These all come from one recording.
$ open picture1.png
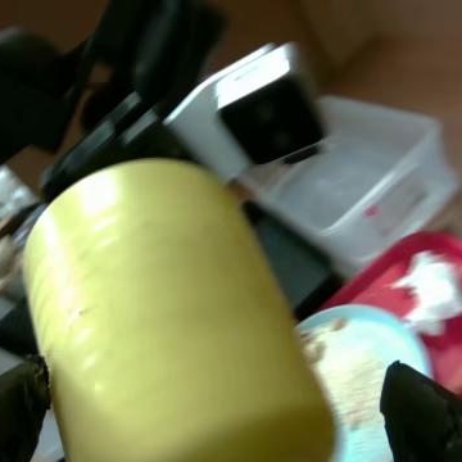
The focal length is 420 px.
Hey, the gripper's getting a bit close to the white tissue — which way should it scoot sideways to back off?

left

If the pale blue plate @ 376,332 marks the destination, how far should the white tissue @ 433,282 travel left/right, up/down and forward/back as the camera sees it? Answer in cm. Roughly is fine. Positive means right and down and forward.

-4, 6, 4

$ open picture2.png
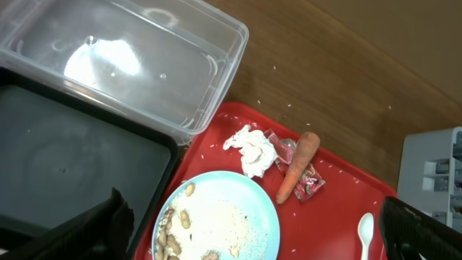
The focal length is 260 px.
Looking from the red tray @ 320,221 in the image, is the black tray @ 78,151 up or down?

up

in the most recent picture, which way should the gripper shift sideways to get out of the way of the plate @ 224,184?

right

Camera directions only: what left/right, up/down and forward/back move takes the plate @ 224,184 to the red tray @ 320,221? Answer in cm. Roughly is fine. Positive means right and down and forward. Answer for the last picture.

16, 7, 4

